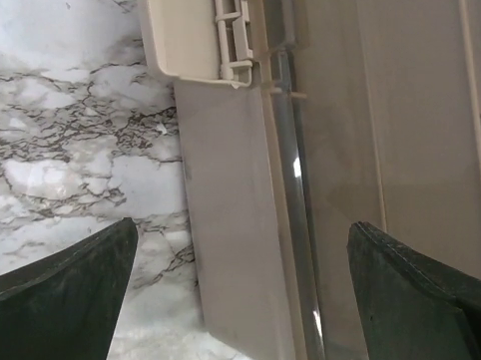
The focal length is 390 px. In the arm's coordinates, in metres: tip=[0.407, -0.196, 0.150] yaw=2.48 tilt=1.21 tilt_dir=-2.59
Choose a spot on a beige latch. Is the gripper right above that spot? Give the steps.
Beige latch: pixel (229, 8)
Spot straight below the gripper: (107, 242)
Error right in the picture ≈ 0.010 m
Error up in the picture ≈ 0.113 m
Picture right, in the arm's axes = (cos(yaw), sin(yaw)) = (cos(2.48), sin(2.48)) = (-0.789, 0.614)
Picture up, in the arm's axes = (-sin(yaw), cos(yaw)) = (-0.614, -0.789)
Move = error right × picture right + error up × picture up = 0.010 × (-0.789, 0.614) + 0.113 × (-0.614, -0.789) = (-0.077, -0.083) m
New position = tip + move = (0.407, -0.196) + (-0.077, -0.083) = (0.330, -0.279) m
Distance to move = √((-0.077)² + (-0.083)²) = 0.113 m
Lined up (within 0.02 m)? 0.113 ≥ 0.02, so no
